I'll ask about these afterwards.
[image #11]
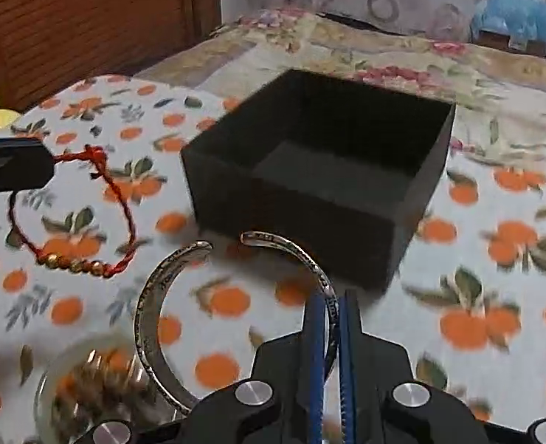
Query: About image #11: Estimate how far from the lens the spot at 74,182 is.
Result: 0.336 metres
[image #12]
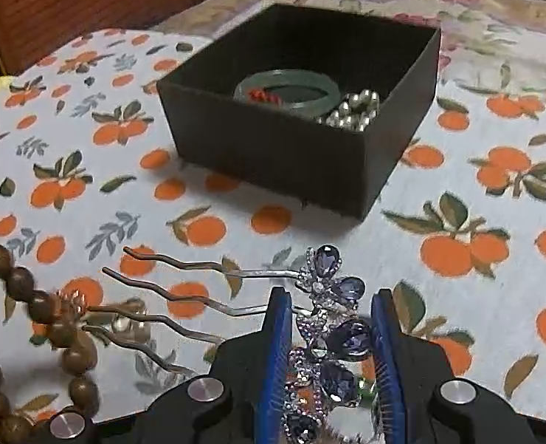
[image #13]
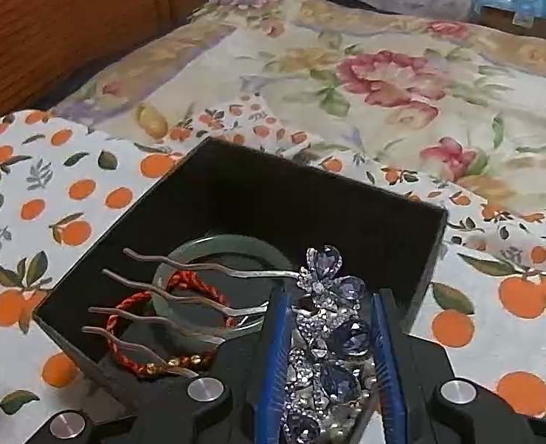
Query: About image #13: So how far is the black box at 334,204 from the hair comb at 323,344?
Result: 0.095 metres
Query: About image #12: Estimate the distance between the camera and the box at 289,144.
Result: 0.219 metres
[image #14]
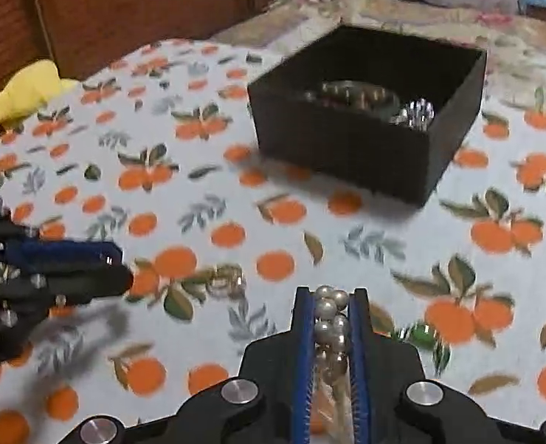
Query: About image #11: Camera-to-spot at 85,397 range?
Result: 0.200 metres
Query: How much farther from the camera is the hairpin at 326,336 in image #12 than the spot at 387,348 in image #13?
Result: 0.030 metres
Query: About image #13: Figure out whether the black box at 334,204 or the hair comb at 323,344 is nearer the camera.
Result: The hair comb
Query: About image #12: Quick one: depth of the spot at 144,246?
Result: 0.239 metres
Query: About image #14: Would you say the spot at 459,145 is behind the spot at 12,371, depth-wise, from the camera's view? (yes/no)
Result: Yes
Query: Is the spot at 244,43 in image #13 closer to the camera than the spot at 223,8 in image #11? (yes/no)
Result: Yes
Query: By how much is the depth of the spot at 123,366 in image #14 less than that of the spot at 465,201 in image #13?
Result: 0.415 metres
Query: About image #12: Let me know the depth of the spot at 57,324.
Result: 0.172 metres
